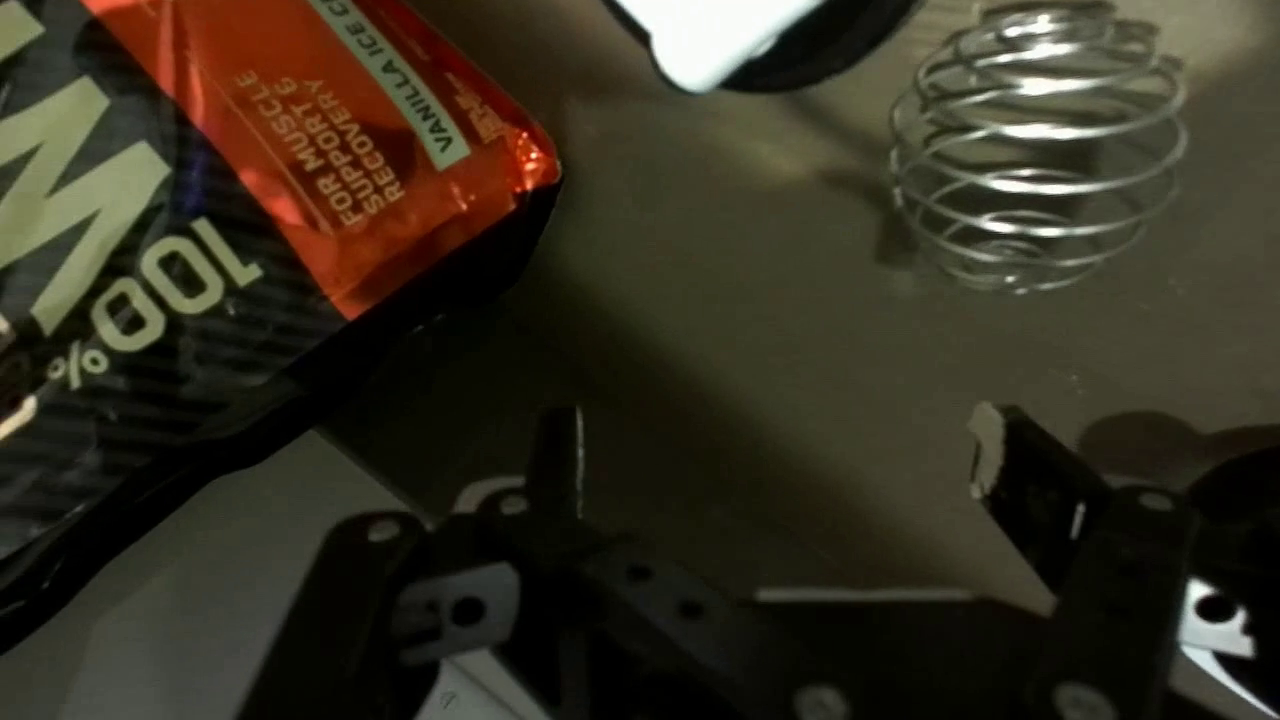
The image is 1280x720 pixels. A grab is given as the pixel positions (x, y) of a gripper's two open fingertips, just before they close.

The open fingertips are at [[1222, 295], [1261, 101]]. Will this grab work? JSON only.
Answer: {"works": false, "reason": "misses"}

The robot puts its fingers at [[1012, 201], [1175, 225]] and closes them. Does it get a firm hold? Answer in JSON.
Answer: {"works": false, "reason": "finger_hits_object"}

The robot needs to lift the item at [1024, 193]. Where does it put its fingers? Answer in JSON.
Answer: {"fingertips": [[979, 63], [1021, 311]]}

